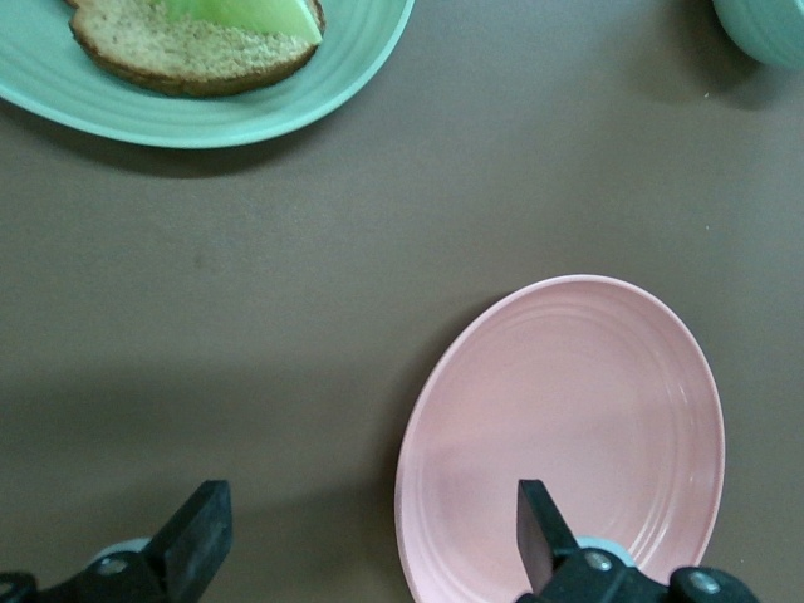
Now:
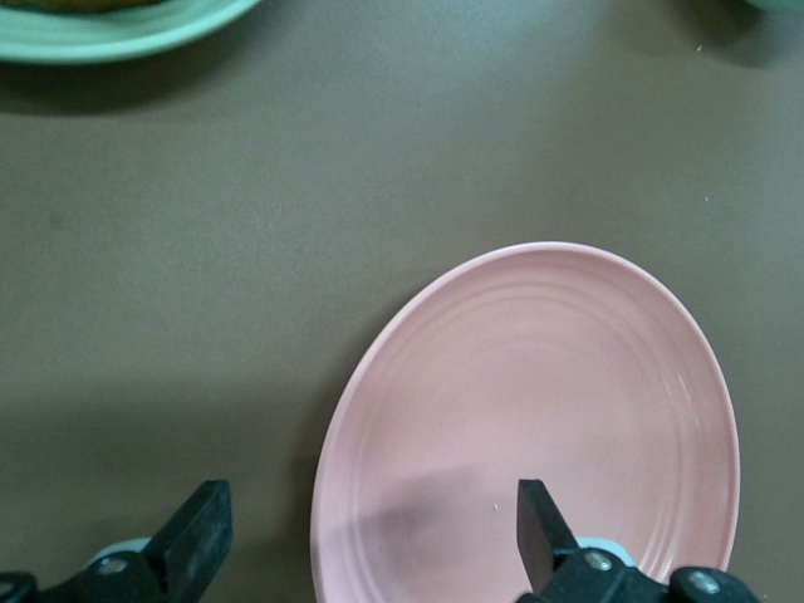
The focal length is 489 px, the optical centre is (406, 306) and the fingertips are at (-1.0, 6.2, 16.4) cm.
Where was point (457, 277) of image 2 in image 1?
[503, 307]
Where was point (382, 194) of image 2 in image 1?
[444, 232]
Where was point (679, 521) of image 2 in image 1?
[672, 500]
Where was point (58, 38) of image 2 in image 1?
[204, 120]
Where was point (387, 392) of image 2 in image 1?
[445, 396]
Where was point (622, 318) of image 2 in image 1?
[632, 332]
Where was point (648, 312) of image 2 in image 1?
[655, 327]
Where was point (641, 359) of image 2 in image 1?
[647, 366]
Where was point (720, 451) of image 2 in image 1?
[709, 442]
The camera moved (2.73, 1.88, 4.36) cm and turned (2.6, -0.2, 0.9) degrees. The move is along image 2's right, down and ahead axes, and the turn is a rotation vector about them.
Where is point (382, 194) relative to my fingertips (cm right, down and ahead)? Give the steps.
Match in image 1: (444, 232)
Lens distortion: small
Corrected for the turn = (444, 232) rotated by (-2.6, 0.2, -0.9) degrees = (445, 254)
Shift in x = 445 - 382 = 63 px
Pixels from centre = 445 - 406 = 39 px
Depth = (focal length * move right - pixels from centre * move ahead) / shift = (489 * 2.73 - 39 * 4.36) / 63 = (1334.97 - 170.04) / 63 = 1164.93 / 63 = 18.5 cm
Right of the camera = (x - centre x) * depth / focal length = (382 - 406) * 18.5 / 489 = -0.9 cm
Down from the camera = (y - centre y) * depth / focal length = (194 - 306) * 18.5 / 489 = -4.2 cm
From the fingertips = (right, down, depth) - fingertips = (-0.9, -4.2, 18.5) - (-1.0, 6.2, 16.4) = (0.1, -10.4, 2.1) cm
Between the fingers? no
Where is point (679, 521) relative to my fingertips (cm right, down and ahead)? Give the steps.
Match in image 1: (672, 500)
Lens distortion: small
Corrected for the turn = (672, 500) rotated by (-2.6, 0.2, -0.9) degrees = (683, 522)
Shift in x = 683 - 679 = 4 px, too small to triangulate
Depth ≈ 22.7 cm
Right of the camera ≈ 12.8 cm
Down from the camera ≈ 10.1 cm
From the fingertips = (right, down, depth) - fingertips = (12.8, 10.1, 22.7) - (-1.0, 6.2, 16.4) = (13.8, 3.9, 6.3) cm
Between the fingers? no
